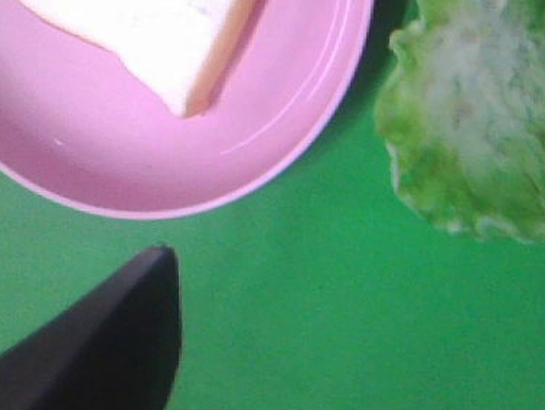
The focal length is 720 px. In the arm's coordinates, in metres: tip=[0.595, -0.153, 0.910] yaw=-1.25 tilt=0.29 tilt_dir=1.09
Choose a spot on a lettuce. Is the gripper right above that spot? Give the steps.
Lettuce: at (483, 94)
Spot straight below the gripper: (422, 183)
Gap right in the image: about 0.015 m
Gap up in the image: about 0.020 m
Image right, in the arm's axes = (cos(yaw), sin(yaw)) = (cos(-1.25), sin(-1.25)) = (0.315, -0.949)
Image up, in the arm's axes = (-sin(yaw), cos(yaw)) = (0.949, 0.315)
Move = gap right * image right + gap up * image up = 0.015 * (0.315, -0.949) + 0.020 * (0.949, 0.315) = (0.024, -0.008) m
Goal = tip + move = (0.595, -0.153) + (0.024, -0.008) = (0.619, -0.161) m
Distance to move = sqrt(0.024^2 + (-0.008)^2) = 0.025 m
Lined up (within 0.02 m)? 0.025 >= 0.02, so no
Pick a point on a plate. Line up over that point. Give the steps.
Plate: at (42, 101)
Spot straight below the gripper: (422, 183)
Gap right in the image: about -0.173 m
Gap up in the image: about 0.004 m
Image right, in the arm's axes = (cos(yaw), sin(yaw)) = (cos(-1.25), sin(-1.25)) = (0.315, -0.949)
Image up, in the arm's axes = (-sin(yaw), cos(yaw)) = (0.949, 0.315)
Move = gap right * image right + gap up * image up = -0.173 * (0.315, -0.949) + 0.004 * (0.949, 0.315) = (-0.051, 0.165) m
Goal = tip + move = (0.595, -0.153) + (-0.051, 0.165) = (0.544, 0.012) m
Distance to move = sqrt((-0.051)^2 + 0.165^2) = 0.173 m
Lined up already (within 0.02 m)? 0.173 >= 0.02, so no
